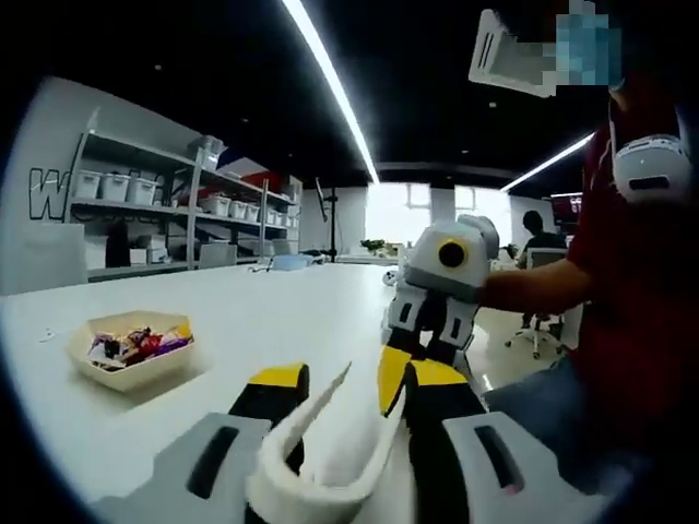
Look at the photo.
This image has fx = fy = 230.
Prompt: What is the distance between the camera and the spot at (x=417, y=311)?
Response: 0.6 feet

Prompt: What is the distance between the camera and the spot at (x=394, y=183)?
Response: 18.7 feet

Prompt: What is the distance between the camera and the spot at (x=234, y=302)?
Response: 1.6 feet

